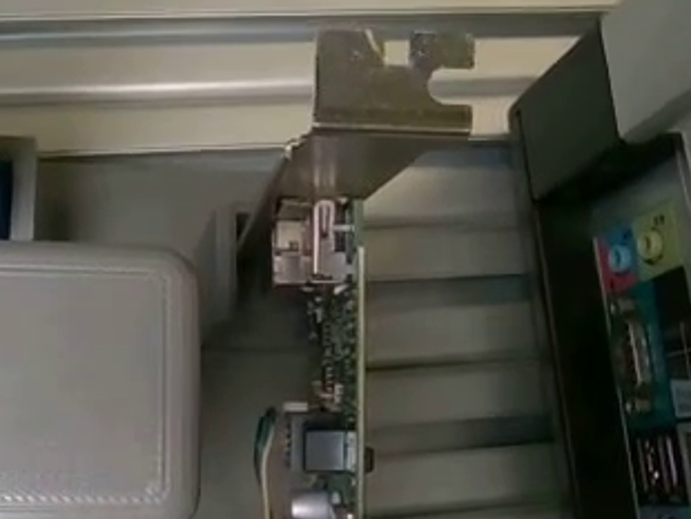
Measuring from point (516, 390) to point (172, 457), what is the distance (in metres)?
0.183

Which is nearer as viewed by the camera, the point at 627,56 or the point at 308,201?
the point at 308,201

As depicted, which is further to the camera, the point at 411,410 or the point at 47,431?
the point at 411,410

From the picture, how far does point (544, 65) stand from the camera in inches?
11.03

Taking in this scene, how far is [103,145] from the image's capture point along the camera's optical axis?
0.779 feet

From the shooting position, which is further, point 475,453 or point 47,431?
point 475,453

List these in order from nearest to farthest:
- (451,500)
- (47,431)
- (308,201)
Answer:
(47,431), (308,201), (451,500)

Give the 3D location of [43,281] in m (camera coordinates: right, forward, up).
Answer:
(-0.028, 0.078, -0.002)

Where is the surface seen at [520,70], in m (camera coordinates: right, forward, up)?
(0.050, 0.277, 0.055)

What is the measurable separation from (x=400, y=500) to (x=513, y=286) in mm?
69

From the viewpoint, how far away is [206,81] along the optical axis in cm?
25.0

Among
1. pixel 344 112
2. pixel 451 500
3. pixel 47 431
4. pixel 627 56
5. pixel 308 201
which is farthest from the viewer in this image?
pixel 451 500

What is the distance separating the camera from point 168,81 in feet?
0.812

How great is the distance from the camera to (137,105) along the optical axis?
0.797ft

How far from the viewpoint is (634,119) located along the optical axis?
209mm

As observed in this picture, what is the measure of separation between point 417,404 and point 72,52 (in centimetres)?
13.6

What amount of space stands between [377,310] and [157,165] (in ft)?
0.235

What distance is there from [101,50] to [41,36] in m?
0.017

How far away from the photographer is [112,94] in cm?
24.2

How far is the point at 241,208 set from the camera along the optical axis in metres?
0.236

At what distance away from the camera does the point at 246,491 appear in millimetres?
216

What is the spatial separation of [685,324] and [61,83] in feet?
0.556

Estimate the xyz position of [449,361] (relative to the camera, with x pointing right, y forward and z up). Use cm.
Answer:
(2.8, 24.6, -2.8)
